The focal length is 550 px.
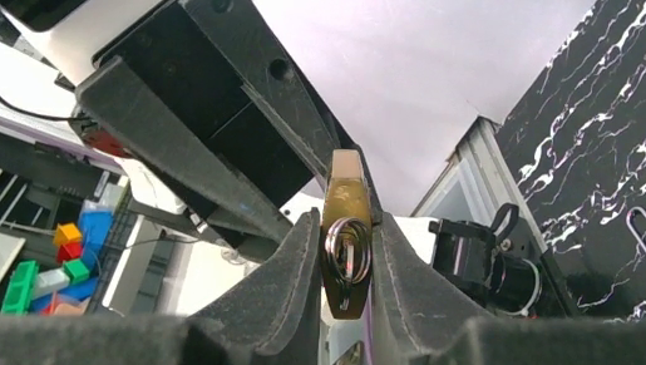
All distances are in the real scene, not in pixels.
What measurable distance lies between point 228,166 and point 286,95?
0.035 meters

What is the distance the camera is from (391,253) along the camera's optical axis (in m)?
0.109

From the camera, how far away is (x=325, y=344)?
43.36 inches

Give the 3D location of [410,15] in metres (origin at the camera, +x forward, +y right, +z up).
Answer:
(0.744, 0.124, 0.234)

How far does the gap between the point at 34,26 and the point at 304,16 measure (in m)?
0.583

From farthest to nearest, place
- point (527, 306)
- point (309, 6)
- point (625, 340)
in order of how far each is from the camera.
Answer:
point (309, 6)
point (527, 306)
point (625, 340)

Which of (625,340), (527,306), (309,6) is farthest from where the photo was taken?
(309,6)

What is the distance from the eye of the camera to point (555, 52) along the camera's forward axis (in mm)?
742

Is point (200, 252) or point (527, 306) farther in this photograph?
point (200, 252)

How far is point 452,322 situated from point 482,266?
1.639 feet

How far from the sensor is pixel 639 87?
22.39 inches

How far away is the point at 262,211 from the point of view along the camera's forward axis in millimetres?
202

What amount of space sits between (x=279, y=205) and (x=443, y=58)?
0.601 m

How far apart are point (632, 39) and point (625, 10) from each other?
52 millimetres

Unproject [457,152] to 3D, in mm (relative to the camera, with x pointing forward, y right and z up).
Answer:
(891, 224, 50)

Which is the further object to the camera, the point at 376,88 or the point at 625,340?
the point at 376,88

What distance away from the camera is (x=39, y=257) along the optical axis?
2.881m

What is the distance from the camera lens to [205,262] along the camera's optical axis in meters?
3.043

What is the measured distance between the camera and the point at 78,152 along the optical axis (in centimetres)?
81.3

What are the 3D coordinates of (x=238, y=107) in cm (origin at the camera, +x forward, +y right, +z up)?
(22.5, -3.4, 3.1)

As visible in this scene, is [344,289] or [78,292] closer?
[344,289]

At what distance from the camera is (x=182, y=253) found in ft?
9.941

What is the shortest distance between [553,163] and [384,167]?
0.309m
